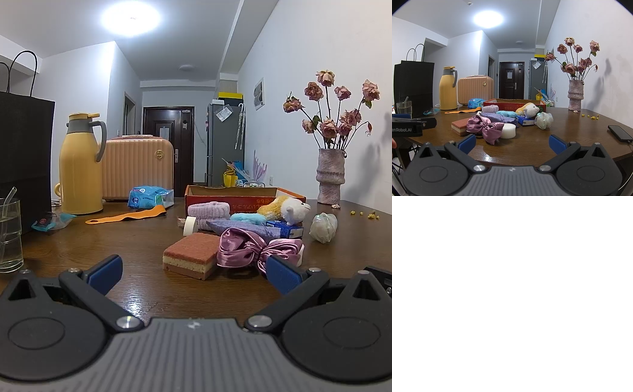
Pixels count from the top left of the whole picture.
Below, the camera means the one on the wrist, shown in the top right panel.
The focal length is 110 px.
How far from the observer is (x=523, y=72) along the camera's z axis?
16.152 feet

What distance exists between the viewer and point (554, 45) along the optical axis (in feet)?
7.054

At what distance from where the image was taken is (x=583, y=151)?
0.243 ft

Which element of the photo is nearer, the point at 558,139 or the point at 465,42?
the point at 558,139

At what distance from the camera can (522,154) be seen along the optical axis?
24.0 cm

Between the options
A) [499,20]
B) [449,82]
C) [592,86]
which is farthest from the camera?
[499,20]

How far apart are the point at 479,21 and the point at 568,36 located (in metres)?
2.384

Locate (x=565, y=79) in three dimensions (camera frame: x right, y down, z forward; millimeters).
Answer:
(822, -457, 1568)

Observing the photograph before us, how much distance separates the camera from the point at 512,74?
4.995m

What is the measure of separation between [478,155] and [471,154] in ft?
0.063

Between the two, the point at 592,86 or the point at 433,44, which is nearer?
the point at 592,86

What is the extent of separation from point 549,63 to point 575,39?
6.225 feet

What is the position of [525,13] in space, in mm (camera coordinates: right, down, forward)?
(299, -2281, 1936)

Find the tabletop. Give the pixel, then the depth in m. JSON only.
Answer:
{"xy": [564, 135], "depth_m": 0.342}

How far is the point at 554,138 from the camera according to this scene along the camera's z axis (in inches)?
4.74

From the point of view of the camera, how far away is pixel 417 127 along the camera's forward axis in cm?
12.2

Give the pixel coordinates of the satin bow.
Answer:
[484, 127]

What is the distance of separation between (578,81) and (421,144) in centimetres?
95.8

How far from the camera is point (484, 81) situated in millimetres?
840
